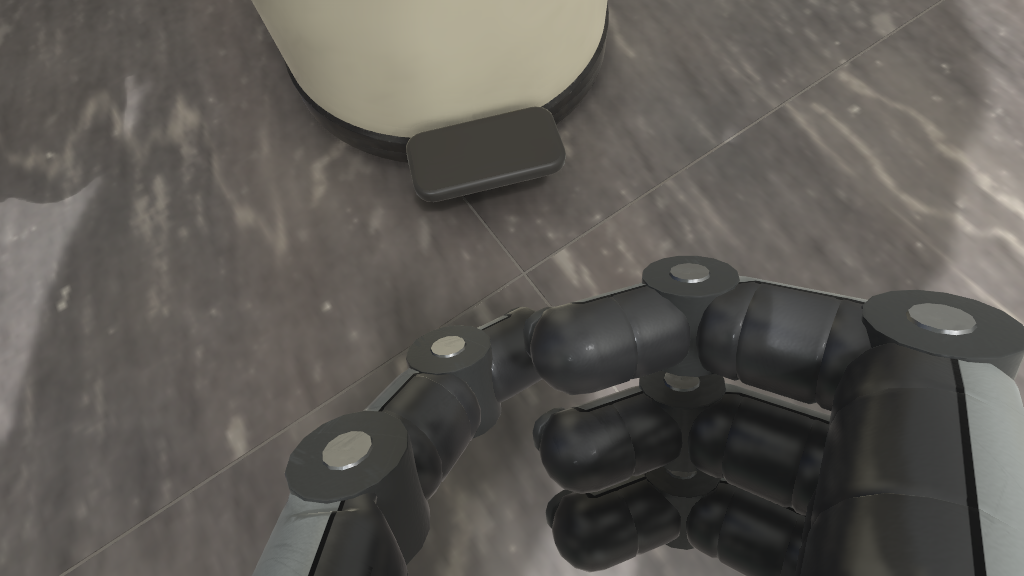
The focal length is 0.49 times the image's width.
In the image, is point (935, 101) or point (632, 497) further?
point (935, 101)

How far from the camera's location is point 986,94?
36.6 centimetres

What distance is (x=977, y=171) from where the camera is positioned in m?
0.341

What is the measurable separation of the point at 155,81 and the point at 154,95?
0.051 ft

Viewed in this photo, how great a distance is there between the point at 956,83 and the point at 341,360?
469 millimetres

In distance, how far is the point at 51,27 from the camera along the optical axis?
1.470 ft

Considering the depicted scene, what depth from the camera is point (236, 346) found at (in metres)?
0.317

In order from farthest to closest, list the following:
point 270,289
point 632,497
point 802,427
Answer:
point 270,289, point 632,497, point 802,427

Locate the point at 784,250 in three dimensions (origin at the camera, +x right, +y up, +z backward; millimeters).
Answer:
(172, 24, -325)

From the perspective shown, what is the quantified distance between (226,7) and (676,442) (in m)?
0.525

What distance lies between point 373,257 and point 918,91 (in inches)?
15.89

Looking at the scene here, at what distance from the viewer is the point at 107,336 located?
325 millimetres

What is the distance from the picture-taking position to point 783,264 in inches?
12.63

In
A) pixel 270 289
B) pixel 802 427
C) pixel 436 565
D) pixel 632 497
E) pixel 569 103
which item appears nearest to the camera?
pixel 802 427

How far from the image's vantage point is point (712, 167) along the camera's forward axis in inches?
13.90

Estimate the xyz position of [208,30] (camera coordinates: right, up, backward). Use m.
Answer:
(-0.257, 0.218, -0.436)

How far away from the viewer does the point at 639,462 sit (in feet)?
0.306

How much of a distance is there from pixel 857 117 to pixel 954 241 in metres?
0.106

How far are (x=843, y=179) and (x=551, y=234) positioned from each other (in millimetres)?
199

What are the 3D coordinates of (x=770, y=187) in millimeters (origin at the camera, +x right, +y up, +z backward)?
(173, 67, -344)

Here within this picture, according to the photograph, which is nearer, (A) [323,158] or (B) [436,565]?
(B) [436,565]

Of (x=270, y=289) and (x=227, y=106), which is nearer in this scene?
(x=270, y=289)

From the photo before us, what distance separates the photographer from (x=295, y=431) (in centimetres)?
29.4
